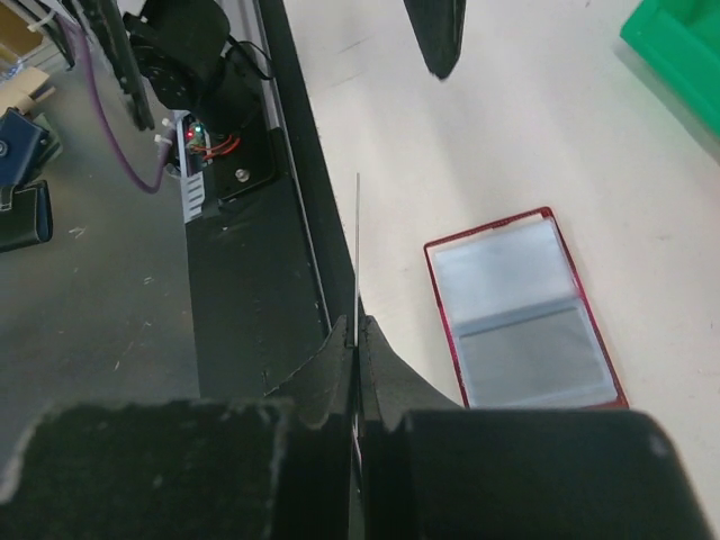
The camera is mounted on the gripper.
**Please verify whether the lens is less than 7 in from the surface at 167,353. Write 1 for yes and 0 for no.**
0

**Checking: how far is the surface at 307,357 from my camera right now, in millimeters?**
Around 372 mm.

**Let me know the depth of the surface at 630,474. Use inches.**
I'd say 1.2 in.

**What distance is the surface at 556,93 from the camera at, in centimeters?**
It's about 37.2 cm away.

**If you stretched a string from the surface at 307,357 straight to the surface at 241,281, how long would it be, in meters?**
Straight line: 0.103 m.

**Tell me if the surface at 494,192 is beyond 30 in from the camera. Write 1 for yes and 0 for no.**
0

